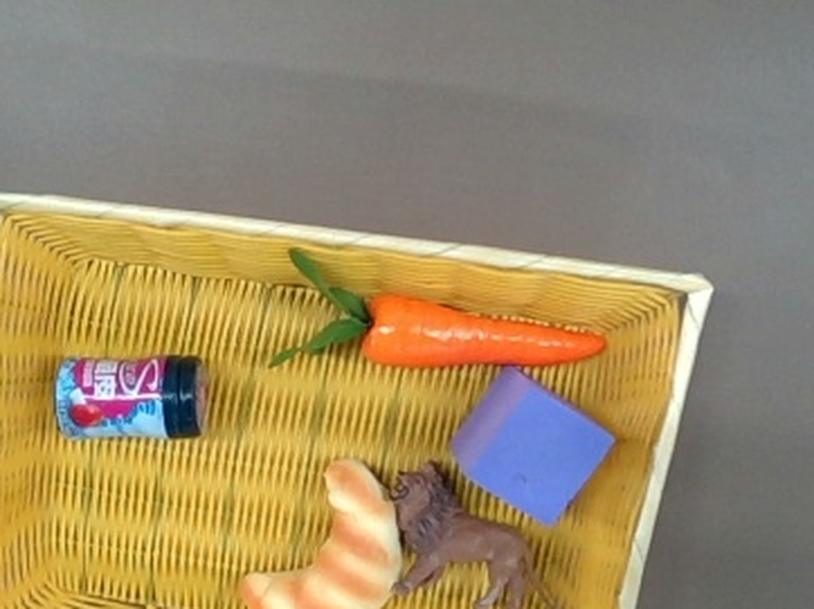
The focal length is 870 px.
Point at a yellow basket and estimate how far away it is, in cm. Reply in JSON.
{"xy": [106, 551], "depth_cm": 54.9}
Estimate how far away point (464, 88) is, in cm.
49.6
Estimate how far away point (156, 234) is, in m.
0.460
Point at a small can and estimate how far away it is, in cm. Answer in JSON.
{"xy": [156, 394], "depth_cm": 48.0}
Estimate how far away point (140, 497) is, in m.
0.542
